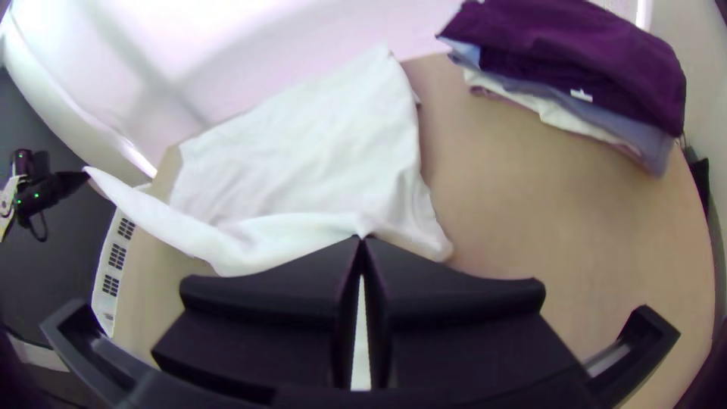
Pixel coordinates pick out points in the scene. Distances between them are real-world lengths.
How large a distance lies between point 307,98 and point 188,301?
44.7cm

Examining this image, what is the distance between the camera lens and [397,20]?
44.3cm

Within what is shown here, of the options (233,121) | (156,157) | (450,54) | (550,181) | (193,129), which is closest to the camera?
(550,181)

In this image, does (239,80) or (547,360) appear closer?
(547,360)

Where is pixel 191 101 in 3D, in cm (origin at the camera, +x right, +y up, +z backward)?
(-51.1, 21.2, -62.5)

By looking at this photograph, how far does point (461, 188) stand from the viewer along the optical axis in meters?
0.267

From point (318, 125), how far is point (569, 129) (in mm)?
351

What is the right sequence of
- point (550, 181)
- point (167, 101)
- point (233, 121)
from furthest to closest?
point (167, 101) → point (233, 121) → point (550, 181)

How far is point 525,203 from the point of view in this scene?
8.99 inches

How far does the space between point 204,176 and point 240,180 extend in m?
0.142

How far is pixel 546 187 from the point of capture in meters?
0.226

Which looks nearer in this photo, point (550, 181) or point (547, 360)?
point (547, 360)

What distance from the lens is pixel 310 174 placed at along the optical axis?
348 millimetres

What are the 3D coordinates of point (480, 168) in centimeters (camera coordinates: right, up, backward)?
(12.9, 0.6, -27.0)

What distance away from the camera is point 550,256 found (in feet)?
0.624

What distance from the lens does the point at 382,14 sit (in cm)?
43.7

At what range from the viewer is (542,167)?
0.239m

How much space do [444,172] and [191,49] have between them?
0.628m

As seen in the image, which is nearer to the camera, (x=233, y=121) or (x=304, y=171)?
(x=304, y=171)

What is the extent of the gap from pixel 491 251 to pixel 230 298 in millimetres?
238

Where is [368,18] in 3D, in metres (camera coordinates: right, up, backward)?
(0.008, 0.303, -0.445)

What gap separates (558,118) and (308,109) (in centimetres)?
37.9

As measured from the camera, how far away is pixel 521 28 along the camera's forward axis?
0.210 metres
